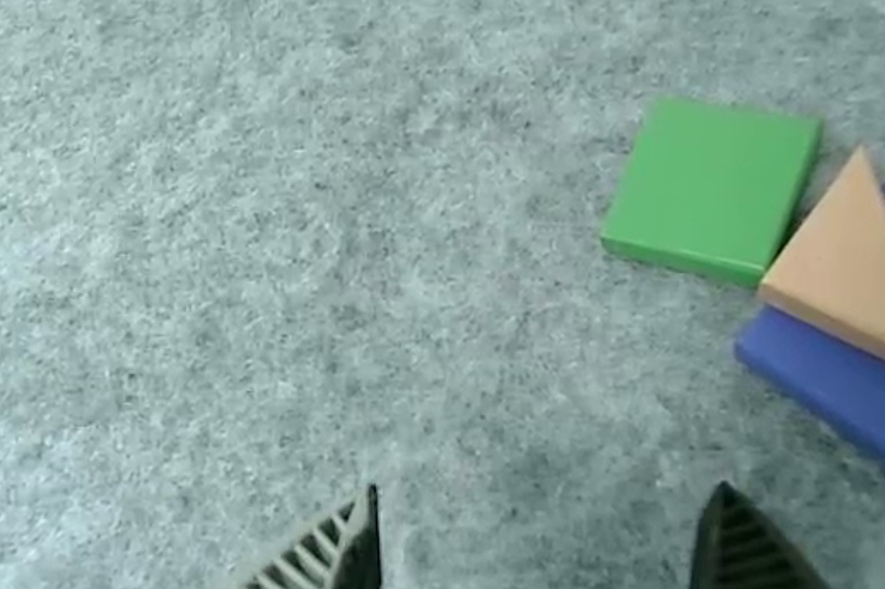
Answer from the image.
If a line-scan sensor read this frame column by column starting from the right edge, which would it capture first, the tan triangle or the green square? the tan triangle
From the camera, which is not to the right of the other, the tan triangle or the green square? the green square
